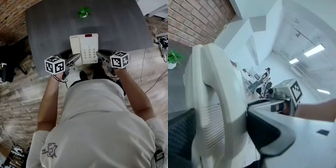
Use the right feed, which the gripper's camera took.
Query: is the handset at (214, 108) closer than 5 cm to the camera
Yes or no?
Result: no
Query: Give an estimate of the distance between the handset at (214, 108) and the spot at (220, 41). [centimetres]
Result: 107.2
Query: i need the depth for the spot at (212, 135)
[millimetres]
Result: 106
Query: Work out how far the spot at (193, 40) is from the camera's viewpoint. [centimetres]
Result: 66.2
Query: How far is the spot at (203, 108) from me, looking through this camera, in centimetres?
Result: 9.6
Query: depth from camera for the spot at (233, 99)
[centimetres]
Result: 10.1
